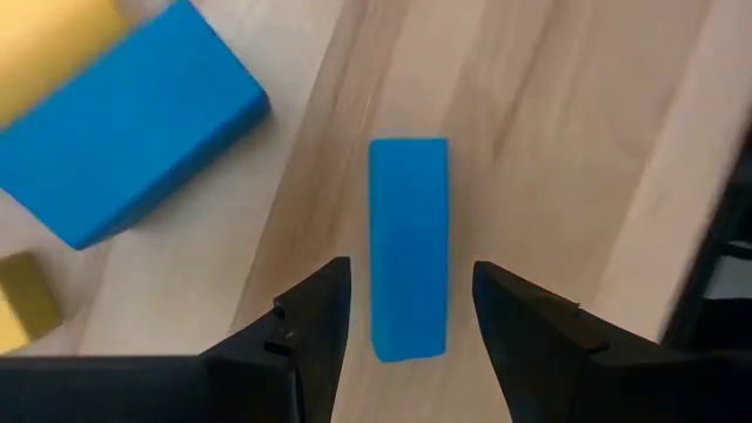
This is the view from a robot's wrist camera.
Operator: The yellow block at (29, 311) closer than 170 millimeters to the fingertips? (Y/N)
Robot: Y
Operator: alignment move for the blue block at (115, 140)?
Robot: To point right at the blue block at (115, 140), I need to shift 73 millimeters left and 41 millimeters up.
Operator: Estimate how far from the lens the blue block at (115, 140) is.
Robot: The distance from the camera to the blue block at (115, 140) is 90 millimeters.
